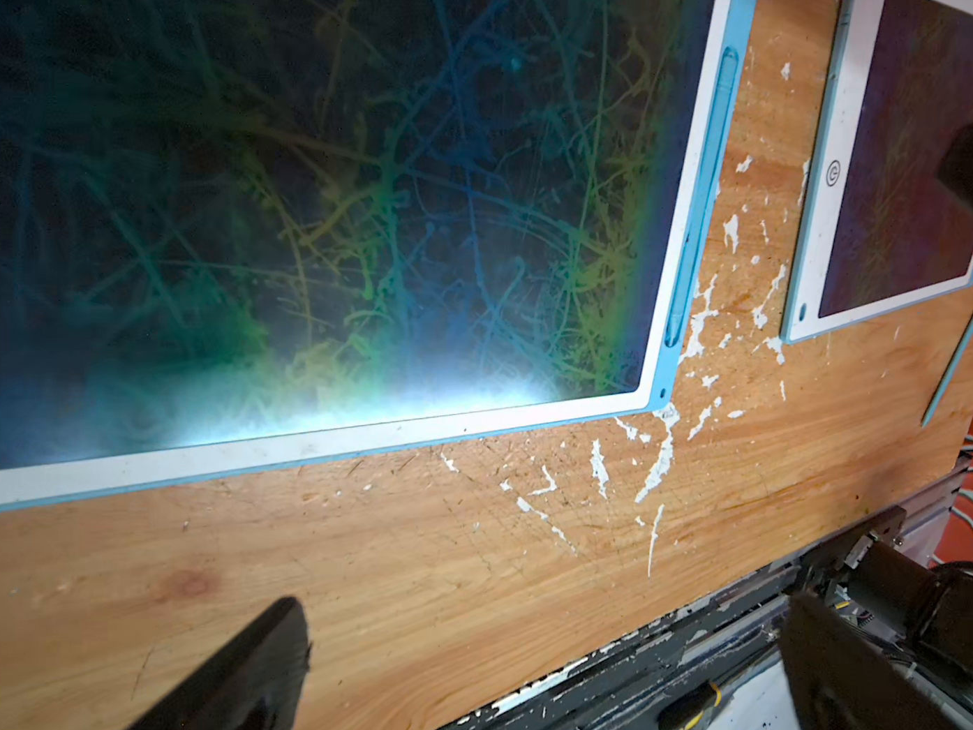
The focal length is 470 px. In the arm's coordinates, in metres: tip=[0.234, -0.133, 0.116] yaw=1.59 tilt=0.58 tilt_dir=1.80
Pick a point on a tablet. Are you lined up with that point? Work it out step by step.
Tablet: pixel (939, 58)
Going straight down, the gripper lands at: (399, 425)
Offset right in the image ~ 0.349 m
Offset up in the image ~ 0.140 m
Image right, in the arm's axes = (cos(yaw), sin(yaw)) = (cos(1.59), sin(1.59)) = (-0.019, 1.000)
Image up, in the arm's axes = (-sin(yaw), cos(yaw)) = (-1.000, -0.019)
Move = offset right * image right + offset up * image up = 0.349 * (-0.019, 1.000) + 0.140 * (-1.000, -0.019) = (-0.147, 0.346) m
New position = tip + move = (0.234, -0.133) + (-0.147, 0.346) = (0.087, 0.213) m
Length of the move = sqrt((-0.147)**2 + 0.346**2) = 0.376 m
Lined up (within 0.02 m)? 0.376 >= 0.02, so no
